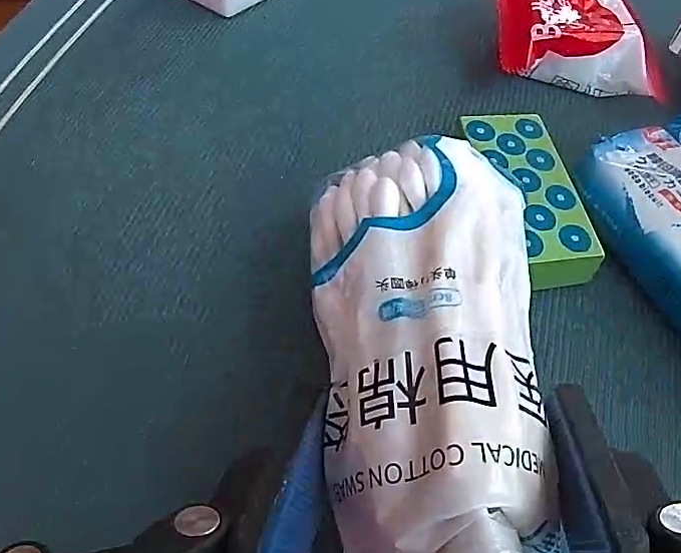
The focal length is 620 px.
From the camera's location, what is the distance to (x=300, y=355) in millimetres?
161

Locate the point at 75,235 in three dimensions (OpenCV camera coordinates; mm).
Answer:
(-83, -11, 180)

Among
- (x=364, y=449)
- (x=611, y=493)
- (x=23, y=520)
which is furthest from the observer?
(x=23, y=520)

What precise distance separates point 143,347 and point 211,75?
0.113 m

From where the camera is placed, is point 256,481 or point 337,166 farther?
point 337,166

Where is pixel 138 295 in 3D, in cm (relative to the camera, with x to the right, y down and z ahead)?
(-5.7, 0.6, 16.9)

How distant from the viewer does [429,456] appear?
0.099 m

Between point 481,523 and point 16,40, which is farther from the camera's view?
point 16,40

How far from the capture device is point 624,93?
0.221m

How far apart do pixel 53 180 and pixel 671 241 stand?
19.6 centimetres

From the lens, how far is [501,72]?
0.232 m

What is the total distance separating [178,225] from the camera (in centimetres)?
18.3

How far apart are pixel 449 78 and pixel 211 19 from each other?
105mm

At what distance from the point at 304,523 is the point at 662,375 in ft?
0.380

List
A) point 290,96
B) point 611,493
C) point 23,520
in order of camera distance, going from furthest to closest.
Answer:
point 290,96 > point 23,520 > point 611,493

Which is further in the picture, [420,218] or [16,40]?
[16,40]

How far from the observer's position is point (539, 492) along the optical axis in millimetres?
94

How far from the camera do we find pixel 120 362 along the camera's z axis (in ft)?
0.516

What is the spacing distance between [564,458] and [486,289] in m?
0.034

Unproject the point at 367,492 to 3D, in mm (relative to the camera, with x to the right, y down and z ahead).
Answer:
(4, 38, 103)

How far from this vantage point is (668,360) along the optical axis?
0.161 metres

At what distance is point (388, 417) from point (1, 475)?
10.5cm

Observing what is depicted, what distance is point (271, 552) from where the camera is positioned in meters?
0.079
